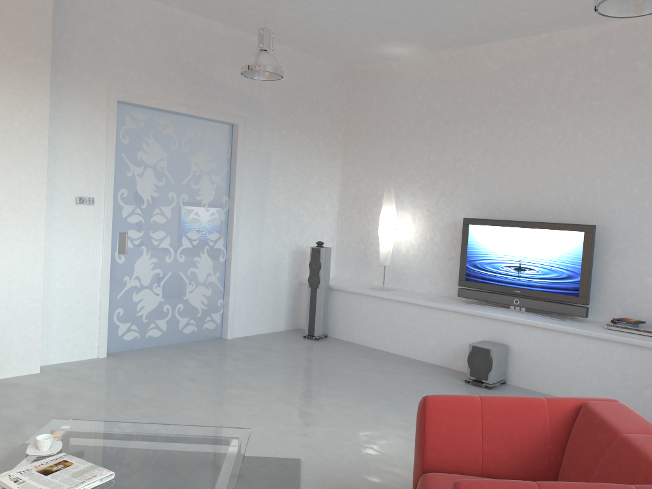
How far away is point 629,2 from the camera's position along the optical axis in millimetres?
3098

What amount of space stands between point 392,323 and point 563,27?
3.52m

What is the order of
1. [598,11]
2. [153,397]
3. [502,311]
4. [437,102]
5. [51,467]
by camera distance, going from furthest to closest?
[437,102] > [502,311] > [153,397] > [598,11] > [51,467]

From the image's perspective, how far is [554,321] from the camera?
17.2ft

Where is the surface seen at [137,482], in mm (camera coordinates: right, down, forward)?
(-823, 1043, 2470)

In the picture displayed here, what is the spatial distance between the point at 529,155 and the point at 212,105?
134 inches

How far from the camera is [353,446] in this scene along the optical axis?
12.2 feet

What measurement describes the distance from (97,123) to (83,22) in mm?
887

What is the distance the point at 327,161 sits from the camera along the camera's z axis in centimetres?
752

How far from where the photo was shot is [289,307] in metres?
7.23

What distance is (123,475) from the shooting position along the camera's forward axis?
253cm

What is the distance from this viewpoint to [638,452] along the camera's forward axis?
2.06m

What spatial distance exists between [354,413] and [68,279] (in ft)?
9.46

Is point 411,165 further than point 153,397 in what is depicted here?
Yes

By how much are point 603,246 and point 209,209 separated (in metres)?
4.08

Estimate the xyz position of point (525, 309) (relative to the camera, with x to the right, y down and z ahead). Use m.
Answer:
(2.08, 0.68, 5.89)

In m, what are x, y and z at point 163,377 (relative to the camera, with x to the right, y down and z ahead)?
(-1.42, 1.16, 4.95)

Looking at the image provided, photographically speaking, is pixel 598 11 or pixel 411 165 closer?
pixel 598 11

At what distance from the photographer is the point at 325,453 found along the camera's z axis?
3.58 metres

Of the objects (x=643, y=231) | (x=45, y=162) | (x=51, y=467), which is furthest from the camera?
(x=643, y=231)

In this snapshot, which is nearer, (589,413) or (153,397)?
(589,413)

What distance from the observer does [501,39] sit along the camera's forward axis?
19.9ft

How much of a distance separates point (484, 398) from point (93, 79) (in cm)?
444
